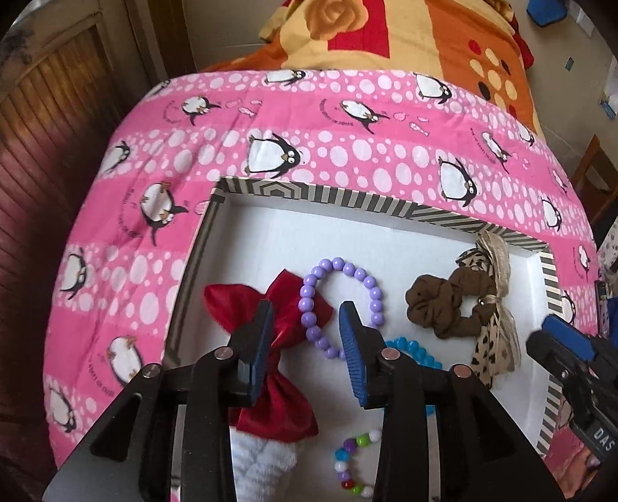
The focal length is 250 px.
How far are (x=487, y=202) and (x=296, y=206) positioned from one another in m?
0.213

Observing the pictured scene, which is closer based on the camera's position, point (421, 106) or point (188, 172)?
point (188, 172)

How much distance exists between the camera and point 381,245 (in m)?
0.188

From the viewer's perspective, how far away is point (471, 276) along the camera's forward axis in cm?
15.8

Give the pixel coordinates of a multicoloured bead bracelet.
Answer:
(348, 456)

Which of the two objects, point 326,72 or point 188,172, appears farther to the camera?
point 326,72

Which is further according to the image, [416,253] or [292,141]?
[292,141]

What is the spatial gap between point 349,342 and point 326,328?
2.58 inches

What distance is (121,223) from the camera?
0.567 ft

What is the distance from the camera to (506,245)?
0.513ft

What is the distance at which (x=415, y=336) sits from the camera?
161 mm

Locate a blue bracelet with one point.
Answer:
(411, 350)

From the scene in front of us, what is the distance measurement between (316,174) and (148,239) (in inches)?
6.26

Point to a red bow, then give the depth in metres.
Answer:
(237,305), 0.135 metres

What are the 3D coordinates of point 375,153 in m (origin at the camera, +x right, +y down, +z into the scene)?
(0.064, -0.094, 0.217)

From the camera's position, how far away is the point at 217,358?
74mm

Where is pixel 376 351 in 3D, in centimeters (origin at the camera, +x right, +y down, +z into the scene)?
(2.5, 3.6, 8.1)

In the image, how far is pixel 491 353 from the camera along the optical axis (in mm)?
135

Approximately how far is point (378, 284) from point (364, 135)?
0.148m

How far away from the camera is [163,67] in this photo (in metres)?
0.359

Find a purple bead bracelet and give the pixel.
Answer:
(372,289)
